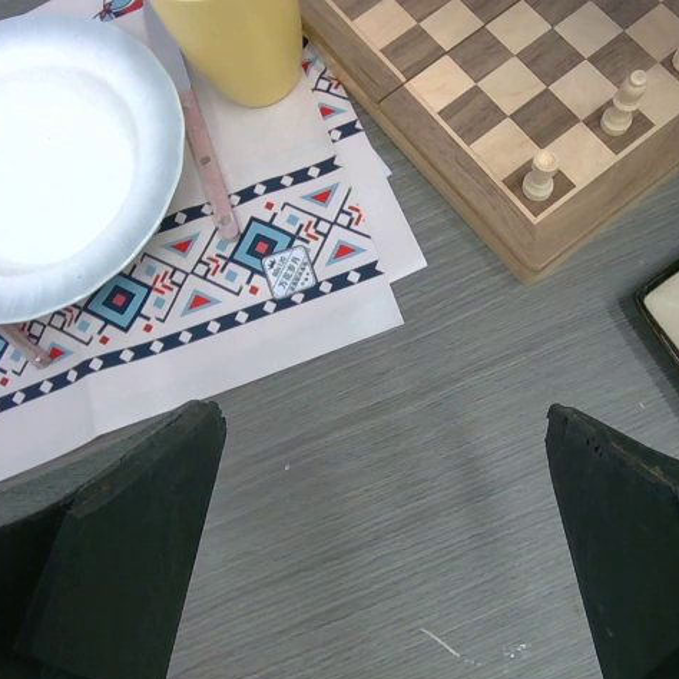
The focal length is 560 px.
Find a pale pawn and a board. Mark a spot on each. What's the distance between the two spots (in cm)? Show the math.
Pale pawn: pixel (618, 115), depth: about 31.6 cm
Board: pixel (477, 85), depth: about 33.9 cm
Offset in the image plane: about 8.1 cm
Depth offset = 33.9 - 31.6 = 2.3 cm
Straight-line distance = sqrt(offset in the image plane^2 + depth offset^2) = sqrt(8.1^2 + 2.3^2) = 8.4 cm
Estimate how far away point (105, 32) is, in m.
0.35
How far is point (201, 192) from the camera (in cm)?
36.3
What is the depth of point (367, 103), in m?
0.35
